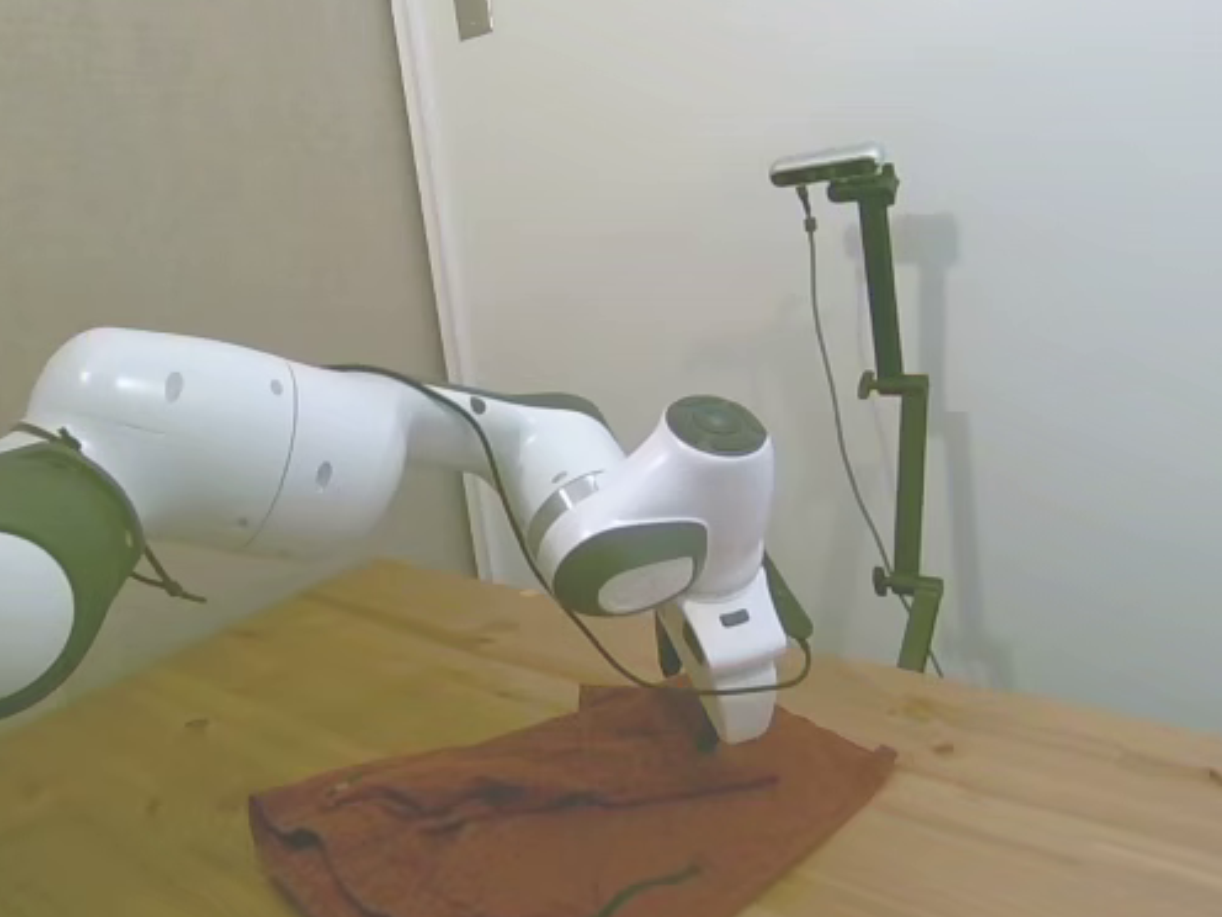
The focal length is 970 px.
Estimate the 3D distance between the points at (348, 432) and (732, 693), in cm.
37.2
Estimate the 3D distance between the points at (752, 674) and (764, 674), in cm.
0.9
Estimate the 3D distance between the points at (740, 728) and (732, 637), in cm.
7.9
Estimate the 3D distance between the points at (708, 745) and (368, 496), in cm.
46.7
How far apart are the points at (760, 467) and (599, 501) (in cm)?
10.9
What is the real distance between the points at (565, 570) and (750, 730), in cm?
21.9
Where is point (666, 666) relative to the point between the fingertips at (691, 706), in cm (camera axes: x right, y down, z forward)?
-1.9, -3.1, 2.0
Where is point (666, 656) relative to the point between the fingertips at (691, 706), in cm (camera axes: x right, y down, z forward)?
-2.1, -4.3, 0.9
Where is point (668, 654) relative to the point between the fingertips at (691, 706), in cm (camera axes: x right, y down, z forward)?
-1.9, -4.5, 0.8
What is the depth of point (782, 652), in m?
0.70
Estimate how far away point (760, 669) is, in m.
0.71
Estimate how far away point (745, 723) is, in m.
0.72
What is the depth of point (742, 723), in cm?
72.3
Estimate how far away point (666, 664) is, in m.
0.90
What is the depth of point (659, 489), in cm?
63.3
